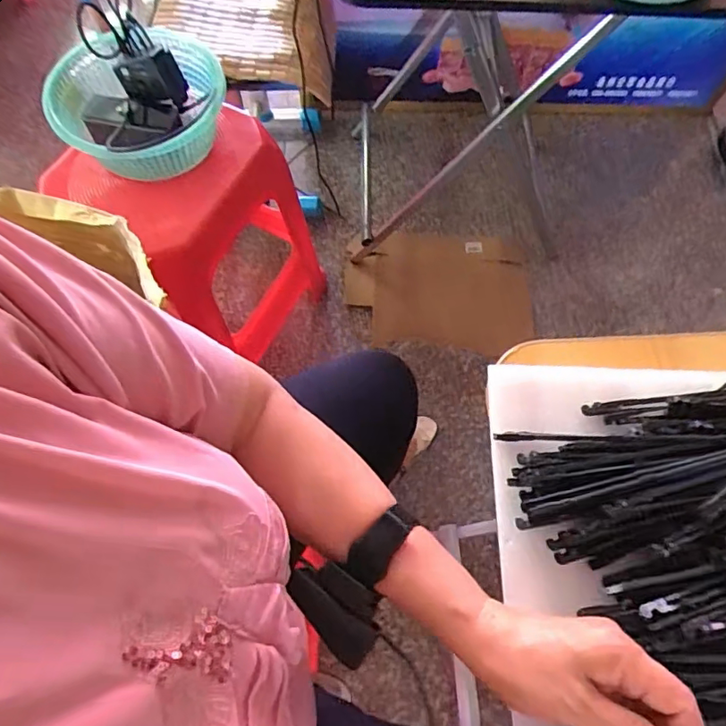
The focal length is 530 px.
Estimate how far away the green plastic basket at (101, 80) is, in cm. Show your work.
Edges: (41, 100), (224, 100)
True size ~ 26.9 cm
Apparent size = 224 - 41 = 183 px
Depth = focal length * true size / apparent size = 530 * 26.9 / 183 = 77.9 cm
